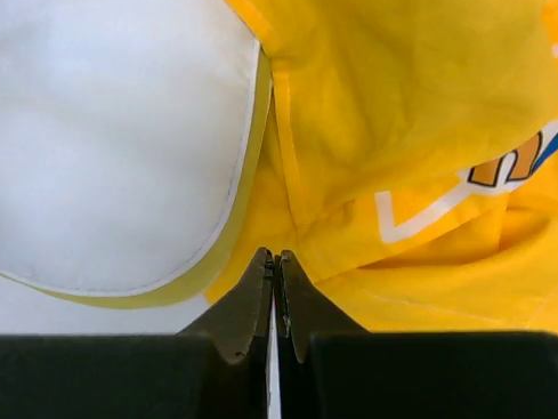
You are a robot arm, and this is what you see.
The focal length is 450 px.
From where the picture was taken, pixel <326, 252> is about 23 cm away.
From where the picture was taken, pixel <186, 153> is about 21 cm away.
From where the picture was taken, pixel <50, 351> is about 3 cm away.
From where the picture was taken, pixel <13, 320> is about 32 cm away.
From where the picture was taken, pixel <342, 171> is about 22 cm away.
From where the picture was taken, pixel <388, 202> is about 22 cm away.
